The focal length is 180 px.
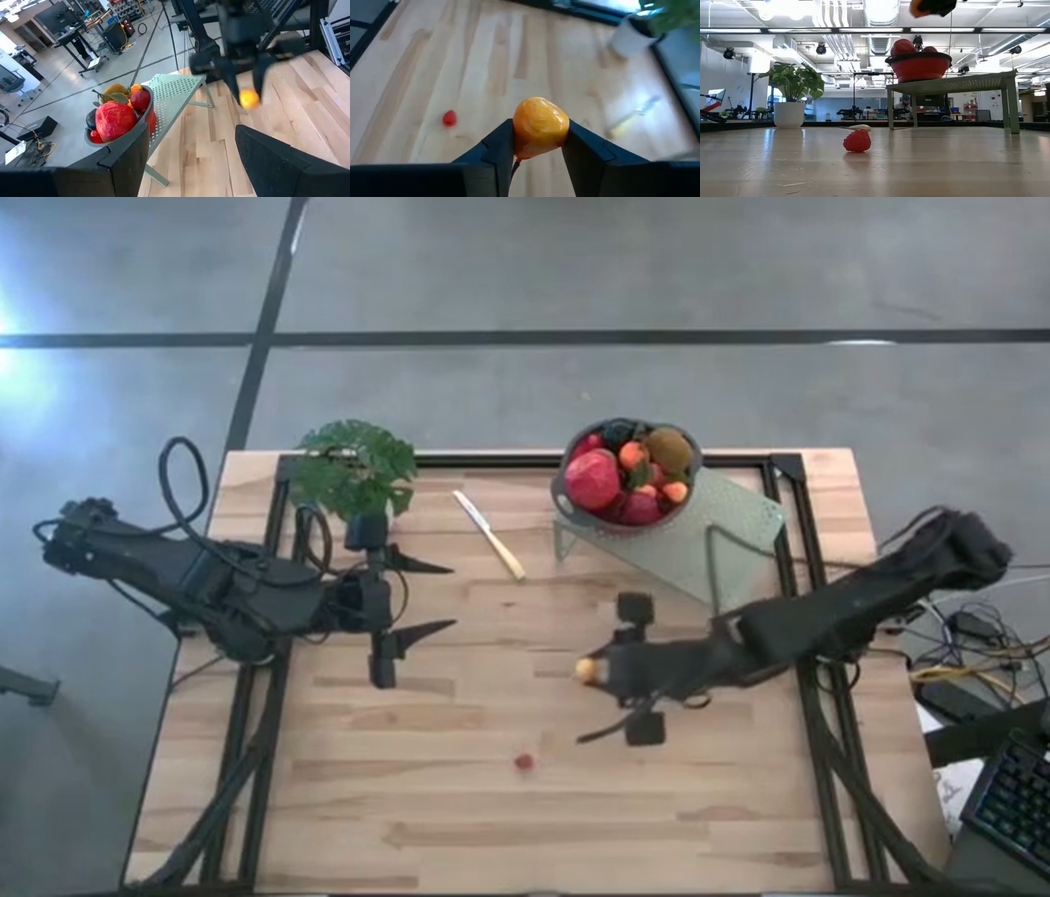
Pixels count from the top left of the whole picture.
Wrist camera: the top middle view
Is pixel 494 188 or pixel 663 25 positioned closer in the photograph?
pixel 494 188

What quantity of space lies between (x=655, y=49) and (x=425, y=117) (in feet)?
2.170

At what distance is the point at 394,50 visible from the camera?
34.9cm

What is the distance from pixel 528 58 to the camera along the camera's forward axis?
0.423 meters

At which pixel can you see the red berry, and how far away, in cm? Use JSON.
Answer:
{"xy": [449, 117], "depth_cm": 29.8}

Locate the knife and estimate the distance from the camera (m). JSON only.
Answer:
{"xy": [629, 121], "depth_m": 0.386}

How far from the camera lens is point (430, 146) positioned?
0.275m

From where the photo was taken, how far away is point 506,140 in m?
0.077

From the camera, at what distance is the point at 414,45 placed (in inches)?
14.43

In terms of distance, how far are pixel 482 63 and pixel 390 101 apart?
0.589 feet

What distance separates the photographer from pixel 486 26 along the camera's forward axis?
1.470 ft

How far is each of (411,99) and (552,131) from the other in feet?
0.998

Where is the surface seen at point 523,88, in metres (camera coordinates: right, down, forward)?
(-0.002, -0.019, 0.373)

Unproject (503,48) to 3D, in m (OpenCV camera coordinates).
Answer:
(-0.049, -0.113, 0.420)

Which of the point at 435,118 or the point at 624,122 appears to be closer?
the point at 435,118

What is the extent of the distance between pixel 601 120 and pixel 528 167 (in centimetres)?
19.0

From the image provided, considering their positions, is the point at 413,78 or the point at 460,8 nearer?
the point at 413,78

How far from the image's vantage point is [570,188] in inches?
11.43

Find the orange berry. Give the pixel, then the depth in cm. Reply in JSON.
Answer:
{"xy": [541, 124], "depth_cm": 8.3}

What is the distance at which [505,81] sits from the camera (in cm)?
37.3
